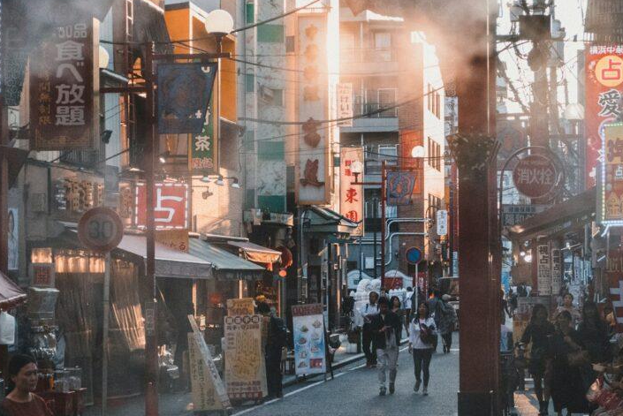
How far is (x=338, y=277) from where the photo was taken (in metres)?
54.8

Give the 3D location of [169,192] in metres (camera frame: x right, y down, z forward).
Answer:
(-2.84, -0.30, 24.13)

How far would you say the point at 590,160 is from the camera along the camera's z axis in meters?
29.2

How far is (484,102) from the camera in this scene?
13868mm

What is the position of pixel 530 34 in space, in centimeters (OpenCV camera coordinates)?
(288, -229, 1606)

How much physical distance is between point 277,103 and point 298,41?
7.60 ft

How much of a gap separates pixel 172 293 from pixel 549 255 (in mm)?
24303

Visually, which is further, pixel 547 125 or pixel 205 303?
pixel 547 125

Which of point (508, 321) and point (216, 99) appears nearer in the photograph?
point (216, 99)

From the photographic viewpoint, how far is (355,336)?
38764mm

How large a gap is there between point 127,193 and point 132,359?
3.61 metres

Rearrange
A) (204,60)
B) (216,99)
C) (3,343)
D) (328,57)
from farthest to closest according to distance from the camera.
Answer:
1. (328,57)
2. (216,99)
3. (204,60)
4. (3,343)

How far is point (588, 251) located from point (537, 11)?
21.5m

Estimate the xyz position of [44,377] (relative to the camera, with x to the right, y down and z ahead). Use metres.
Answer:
(-3.37, 2.14, 15.19)

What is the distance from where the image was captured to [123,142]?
25258 millimetres

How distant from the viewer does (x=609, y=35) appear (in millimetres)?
27565

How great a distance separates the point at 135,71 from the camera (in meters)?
25.2

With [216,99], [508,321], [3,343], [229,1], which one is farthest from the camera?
[508,321]

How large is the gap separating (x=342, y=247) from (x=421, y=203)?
775 inches

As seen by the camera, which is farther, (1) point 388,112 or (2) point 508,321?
(1) point 388,112

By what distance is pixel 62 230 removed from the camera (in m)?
21.0

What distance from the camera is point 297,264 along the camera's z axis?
44.2 meters

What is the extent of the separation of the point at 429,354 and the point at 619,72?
7.71 meters
